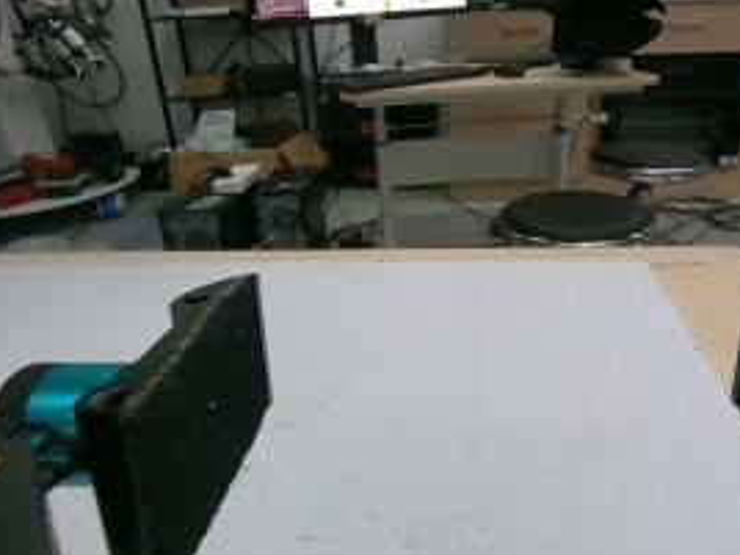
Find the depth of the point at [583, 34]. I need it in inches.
57.3 in from the camera.
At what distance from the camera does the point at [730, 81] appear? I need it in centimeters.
Maybe 243.9 cm.
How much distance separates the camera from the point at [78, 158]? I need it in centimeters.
Somewhere near 307.5 cm.
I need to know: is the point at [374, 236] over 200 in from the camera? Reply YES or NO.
NO.
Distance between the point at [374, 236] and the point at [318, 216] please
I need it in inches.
Around 14.7 in.
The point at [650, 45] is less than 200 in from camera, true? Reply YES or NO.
YES.
